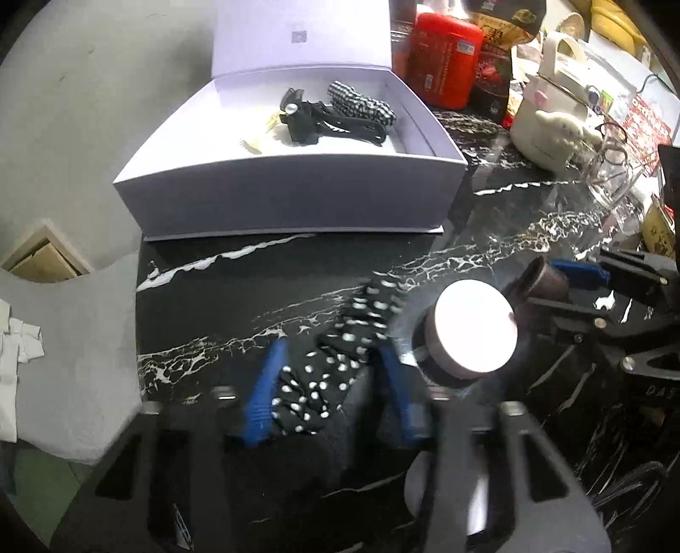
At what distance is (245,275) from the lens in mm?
152

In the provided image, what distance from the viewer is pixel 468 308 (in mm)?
117

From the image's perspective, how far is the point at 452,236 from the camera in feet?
0.563

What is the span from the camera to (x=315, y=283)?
0.491 feet

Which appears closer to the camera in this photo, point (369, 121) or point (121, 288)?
point (369, 121)

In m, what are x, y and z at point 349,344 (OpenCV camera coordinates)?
(0.009, 0.035, 0.123)

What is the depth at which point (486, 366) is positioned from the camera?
10.1 centimetres

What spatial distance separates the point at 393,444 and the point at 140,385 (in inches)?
5.63

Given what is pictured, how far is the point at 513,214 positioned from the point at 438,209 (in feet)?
0.336

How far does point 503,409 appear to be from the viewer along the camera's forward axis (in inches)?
2.45

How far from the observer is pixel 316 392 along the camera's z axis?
0.112 meters

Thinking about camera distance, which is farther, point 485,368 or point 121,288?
point 121,288

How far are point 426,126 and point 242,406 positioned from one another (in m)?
0.212

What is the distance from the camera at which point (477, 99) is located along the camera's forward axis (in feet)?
1.023

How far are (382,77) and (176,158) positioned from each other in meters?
0.252

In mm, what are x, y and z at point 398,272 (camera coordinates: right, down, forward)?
(40, 0, 155)

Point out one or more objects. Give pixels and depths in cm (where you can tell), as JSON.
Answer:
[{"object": "black marble countertop", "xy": [255, 294], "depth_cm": 14.6}, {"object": "open lavender box", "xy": [293, 196], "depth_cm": 14.5}, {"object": "round white-lidded jar", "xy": [470, 330], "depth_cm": 11.1}, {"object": "polka-dot fabric band", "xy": [336, 366]}]

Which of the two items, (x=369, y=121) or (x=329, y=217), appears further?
(x=369, y=121)
